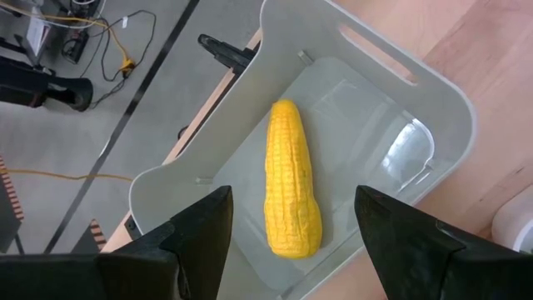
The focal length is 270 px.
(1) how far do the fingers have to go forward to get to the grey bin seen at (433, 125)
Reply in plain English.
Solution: Around 0.071 m to go.
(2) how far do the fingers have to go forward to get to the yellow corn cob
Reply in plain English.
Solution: Around 0.082 m to go.
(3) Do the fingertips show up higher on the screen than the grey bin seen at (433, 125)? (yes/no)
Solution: No.
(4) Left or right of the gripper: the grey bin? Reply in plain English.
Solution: Looks like right.
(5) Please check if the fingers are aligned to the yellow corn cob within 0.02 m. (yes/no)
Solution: No
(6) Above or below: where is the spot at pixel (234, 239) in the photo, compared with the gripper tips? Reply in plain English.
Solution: The spot at pixel (234, 239) appears below the gripper tips in the photo.
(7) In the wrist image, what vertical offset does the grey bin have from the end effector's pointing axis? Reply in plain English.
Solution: Moving 0.013 m up aligns it.
